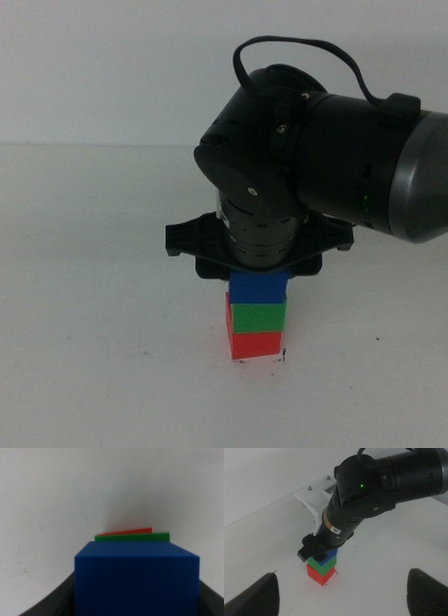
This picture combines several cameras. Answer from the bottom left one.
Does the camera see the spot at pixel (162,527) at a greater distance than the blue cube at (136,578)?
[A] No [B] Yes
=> [B]
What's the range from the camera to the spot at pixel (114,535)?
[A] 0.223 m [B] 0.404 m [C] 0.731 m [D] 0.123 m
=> [A]
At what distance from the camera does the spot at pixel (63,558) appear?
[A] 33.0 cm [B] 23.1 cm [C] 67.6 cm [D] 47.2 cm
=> [B]
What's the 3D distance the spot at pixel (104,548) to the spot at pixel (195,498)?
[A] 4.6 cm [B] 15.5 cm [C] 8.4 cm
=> [B]
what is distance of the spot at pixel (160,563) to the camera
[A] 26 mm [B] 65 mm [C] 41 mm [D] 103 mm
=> [D]
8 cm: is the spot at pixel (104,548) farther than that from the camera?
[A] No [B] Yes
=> [B]
